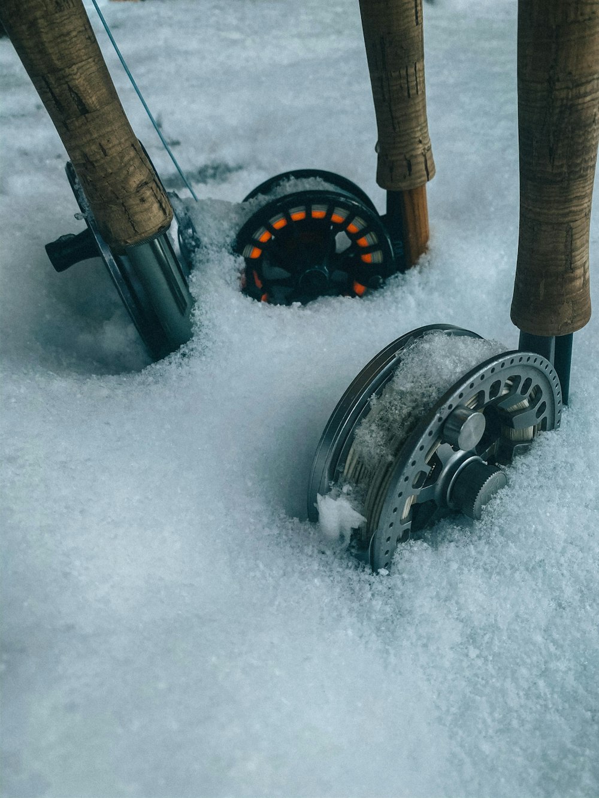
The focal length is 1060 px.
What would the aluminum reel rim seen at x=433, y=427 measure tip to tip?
A ruler laid along the aluminum reel rim seen at x=433, y=427 would read about 9.7 cm.
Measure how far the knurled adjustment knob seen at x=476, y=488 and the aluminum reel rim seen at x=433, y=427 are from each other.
The actual distance between the knurled adjustment knob seen at x=476, y=488 and the aluminum reel rim seen at x=433, y=427 is close to 3.7 cm.
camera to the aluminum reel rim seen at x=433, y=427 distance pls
The aluminum reel rim seen at x=433, y=427 is at a depth of 39.3 cm.
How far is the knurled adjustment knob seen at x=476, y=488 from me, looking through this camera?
The knurled adjustment knob seen at x=476, y=488 appears at a camera distance of 41.3 cm.
